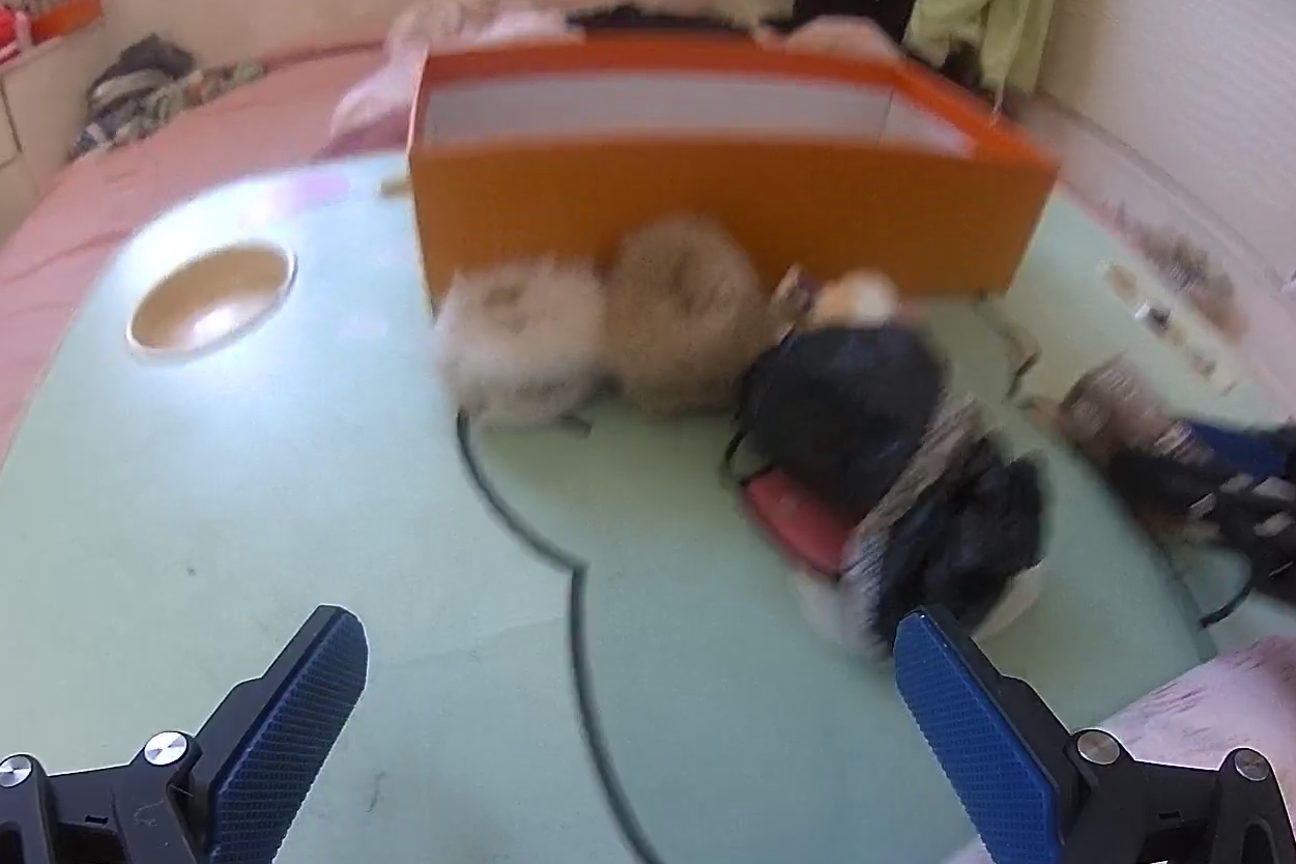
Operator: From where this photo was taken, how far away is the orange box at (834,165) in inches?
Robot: 6.9in
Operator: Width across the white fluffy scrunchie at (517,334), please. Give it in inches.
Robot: 1.8in
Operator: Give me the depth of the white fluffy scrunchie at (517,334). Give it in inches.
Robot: 6.4in
